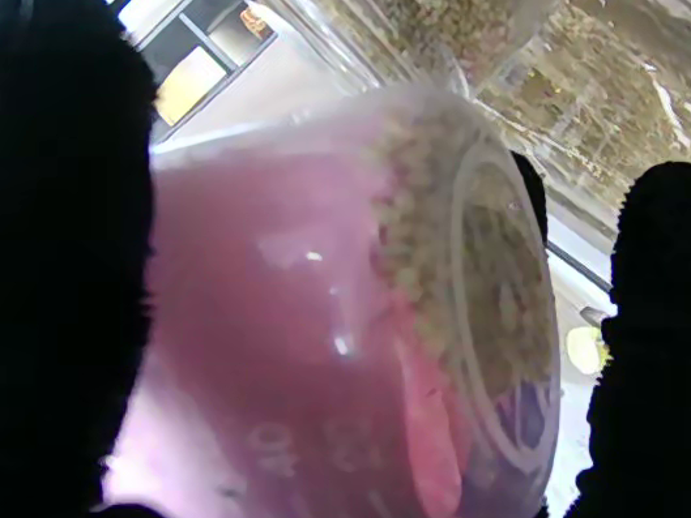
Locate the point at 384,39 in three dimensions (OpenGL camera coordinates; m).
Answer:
(0.008, 0.043, -0.140)

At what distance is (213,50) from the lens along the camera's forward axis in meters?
1.04

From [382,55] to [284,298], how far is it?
2.95 inches

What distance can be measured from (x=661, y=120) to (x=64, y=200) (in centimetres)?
26.8

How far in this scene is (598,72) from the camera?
0.949 ft

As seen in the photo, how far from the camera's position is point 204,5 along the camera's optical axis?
1.04m

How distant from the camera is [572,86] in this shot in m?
0.33

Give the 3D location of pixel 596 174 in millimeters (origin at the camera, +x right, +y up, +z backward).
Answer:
(147, 50, -403)

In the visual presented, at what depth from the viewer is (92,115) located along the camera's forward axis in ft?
0.23

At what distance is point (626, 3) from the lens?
22.8 cm

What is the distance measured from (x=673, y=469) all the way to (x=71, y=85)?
105mm

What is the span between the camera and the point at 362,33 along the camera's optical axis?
0.459 ft

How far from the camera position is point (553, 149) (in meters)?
0.43

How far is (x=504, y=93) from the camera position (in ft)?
1.33

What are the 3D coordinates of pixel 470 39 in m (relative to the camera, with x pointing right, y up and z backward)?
(0.026, 0.045, -0.146)
